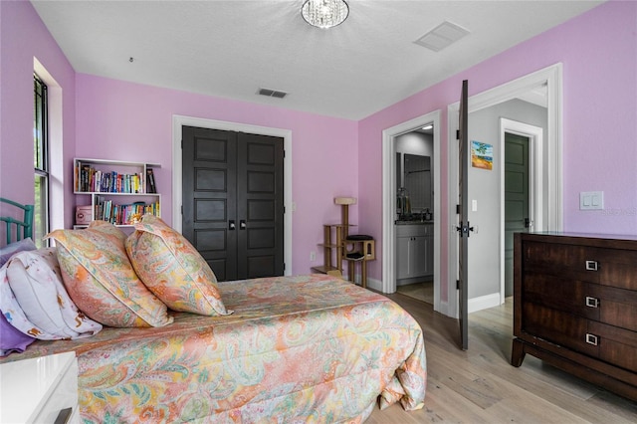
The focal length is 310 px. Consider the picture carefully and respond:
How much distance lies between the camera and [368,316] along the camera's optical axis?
1.57 m

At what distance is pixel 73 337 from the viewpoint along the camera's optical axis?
3.91 ft

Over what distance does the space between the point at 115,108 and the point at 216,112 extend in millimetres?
1043

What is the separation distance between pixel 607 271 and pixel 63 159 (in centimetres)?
407

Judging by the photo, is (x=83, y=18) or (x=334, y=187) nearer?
(x=83, y=18)

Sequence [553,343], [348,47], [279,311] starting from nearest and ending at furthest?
[279,311], [553,343], [348,47]

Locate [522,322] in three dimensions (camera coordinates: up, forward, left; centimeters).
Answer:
(-77, 212, -141)

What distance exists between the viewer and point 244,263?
3.94 metres

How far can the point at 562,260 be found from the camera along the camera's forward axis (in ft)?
6.23

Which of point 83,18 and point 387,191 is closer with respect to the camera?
point 83,18

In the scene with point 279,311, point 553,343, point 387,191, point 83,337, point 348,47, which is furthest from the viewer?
point 387,191

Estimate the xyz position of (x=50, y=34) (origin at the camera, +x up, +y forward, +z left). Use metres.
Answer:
(1.38, 2.38, 2.09)

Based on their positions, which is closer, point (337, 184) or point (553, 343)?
point (553, 343)

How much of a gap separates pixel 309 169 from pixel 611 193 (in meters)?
3.18

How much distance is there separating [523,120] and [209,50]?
3.55 meters

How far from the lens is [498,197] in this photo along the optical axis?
137 inches

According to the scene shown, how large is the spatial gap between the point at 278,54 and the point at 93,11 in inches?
53.5

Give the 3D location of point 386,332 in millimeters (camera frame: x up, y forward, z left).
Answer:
(-632, 1598, -356)

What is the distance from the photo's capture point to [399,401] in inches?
69.2

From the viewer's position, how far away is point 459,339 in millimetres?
2602

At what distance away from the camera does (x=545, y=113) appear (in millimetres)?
3852

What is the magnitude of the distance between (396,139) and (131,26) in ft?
12.2

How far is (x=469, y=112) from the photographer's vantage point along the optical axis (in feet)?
10.2
